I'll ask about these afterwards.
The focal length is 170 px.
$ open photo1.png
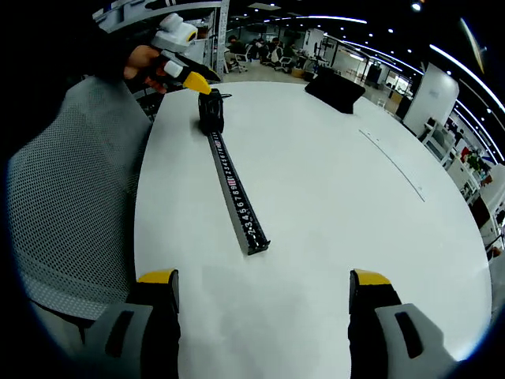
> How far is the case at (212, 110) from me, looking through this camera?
28.5 centimeters
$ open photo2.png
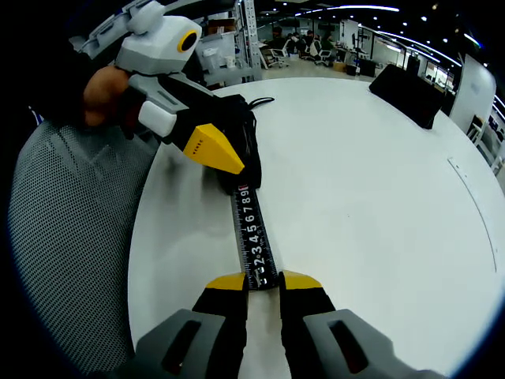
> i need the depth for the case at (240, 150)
14.3 centimeters
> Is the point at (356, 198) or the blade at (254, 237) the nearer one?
the blade at (254, 237)
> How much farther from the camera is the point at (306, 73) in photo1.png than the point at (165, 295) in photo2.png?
331.9 centimeters
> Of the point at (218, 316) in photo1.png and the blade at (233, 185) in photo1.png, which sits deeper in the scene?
the blade at (233, 185) in photo1.png
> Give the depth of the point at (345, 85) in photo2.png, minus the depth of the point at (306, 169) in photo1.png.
10.5 centimeters
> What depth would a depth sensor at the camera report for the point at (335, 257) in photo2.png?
12.6 centimeters
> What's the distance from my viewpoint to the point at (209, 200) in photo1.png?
22.3 centimeters
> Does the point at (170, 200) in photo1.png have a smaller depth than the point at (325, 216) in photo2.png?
no
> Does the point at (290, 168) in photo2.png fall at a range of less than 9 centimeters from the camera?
no
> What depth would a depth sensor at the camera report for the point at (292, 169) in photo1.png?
27.7 centimeters
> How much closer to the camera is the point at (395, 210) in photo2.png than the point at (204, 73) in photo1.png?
10.1 centimeters
